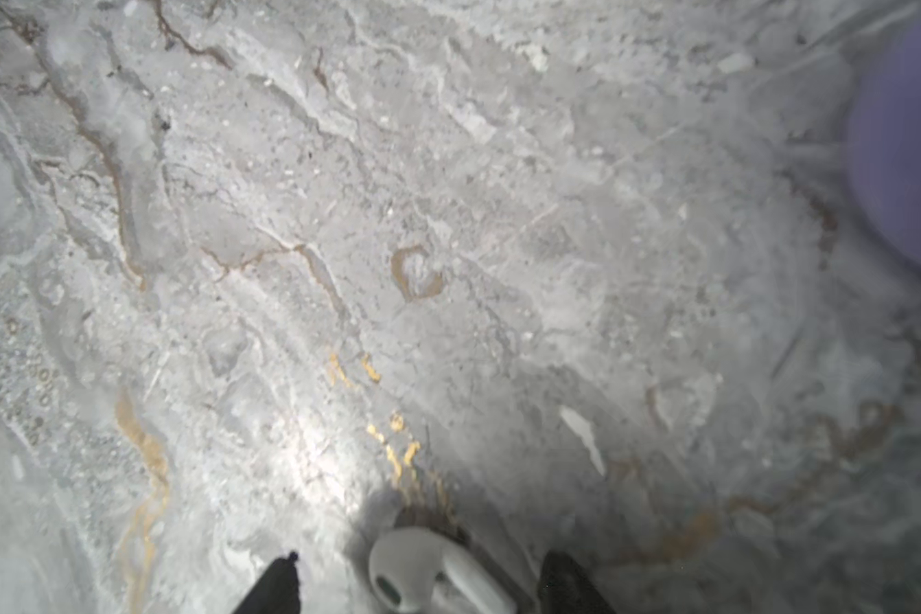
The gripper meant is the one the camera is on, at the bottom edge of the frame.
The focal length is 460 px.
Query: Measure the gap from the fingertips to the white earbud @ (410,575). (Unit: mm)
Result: Roughly 3 millimetres.
